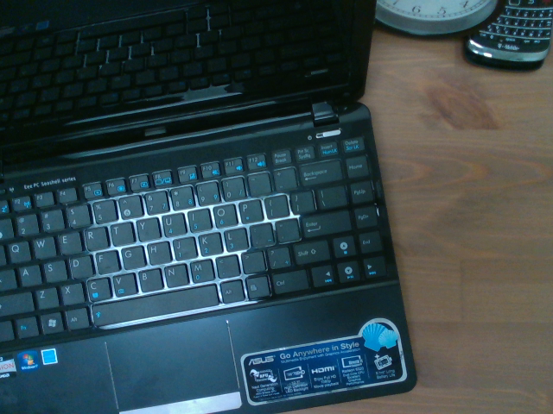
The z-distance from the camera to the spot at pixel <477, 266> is 0.397 metres.
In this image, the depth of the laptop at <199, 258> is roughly 0.380 metres.
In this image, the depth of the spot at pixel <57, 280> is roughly 0.380 metres.
